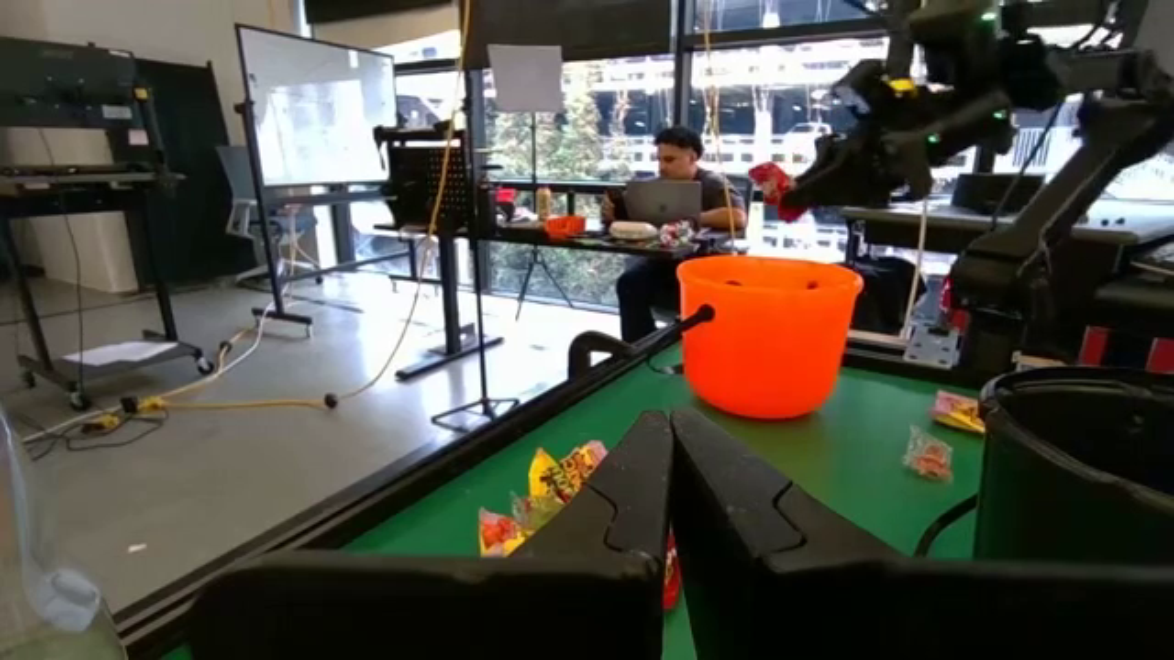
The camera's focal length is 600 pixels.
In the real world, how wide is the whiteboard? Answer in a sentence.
I'd estimate 0.825 m.
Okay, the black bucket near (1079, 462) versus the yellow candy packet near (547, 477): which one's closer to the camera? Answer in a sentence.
Pretty sure it's the black bucket.
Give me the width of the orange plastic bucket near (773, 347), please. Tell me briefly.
Close to 0.146 m.
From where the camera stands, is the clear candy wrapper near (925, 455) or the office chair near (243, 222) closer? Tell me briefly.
Closer: the clear candy wrapper
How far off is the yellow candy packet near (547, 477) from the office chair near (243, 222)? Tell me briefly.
Close to 4.594 m.
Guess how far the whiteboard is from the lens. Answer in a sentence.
I'd estimate 3.430 m.
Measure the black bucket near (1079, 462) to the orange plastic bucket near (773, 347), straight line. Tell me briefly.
Straight line: 0.289 m.
